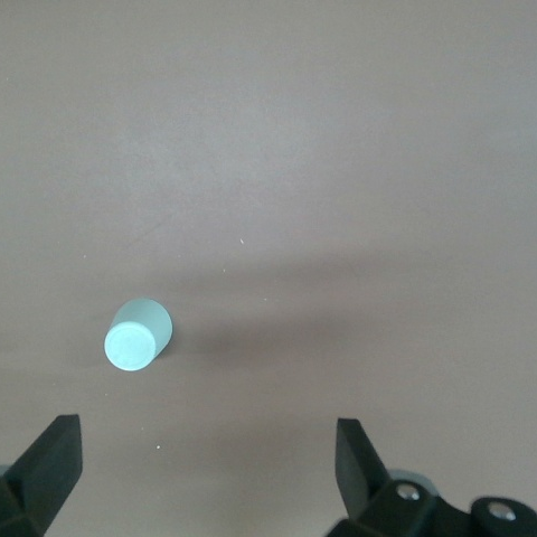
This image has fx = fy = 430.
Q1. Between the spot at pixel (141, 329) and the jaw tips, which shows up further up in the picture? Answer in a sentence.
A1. In the picture, the spot at pixel (141, 329) appears further up.

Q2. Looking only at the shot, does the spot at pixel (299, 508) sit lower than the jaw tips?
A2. Yes.

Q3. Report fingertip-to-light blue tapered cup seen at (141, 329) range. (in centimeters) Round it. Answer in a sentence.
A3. The fingertips are 32 centimeters from the light blue tapered cup seen at (141, 329).

